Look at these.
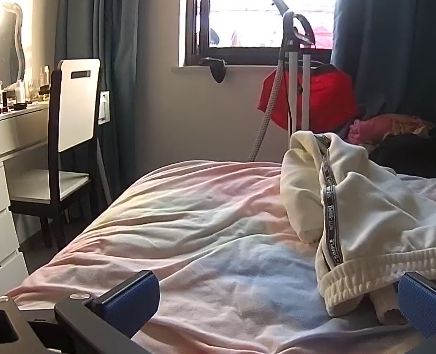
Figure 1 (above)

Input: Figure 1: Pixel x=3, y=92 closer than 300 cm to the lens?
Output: Yes
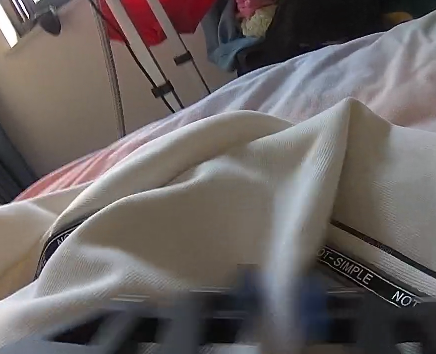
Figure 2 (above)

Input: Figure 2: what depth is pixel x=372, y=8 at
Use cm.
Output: 68.9
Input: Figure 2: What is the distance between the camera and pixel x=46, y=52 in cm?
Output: 133.2
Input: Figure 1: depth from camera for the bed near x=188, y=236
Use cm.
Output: 55.7
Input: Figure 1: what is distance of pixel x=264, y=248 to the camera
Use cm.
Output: 52.9
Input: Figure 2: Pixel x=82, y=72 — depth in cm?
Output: 138.1
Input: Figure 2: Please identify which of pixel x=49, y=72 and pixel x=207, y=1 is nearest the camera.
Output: pixel x=207, y=1
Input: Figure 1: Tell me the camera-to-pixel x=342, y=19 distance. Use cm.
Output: 157.0
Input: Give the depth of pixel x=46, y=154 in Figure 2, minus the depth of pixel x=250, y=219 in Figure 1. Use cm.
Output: 95.0
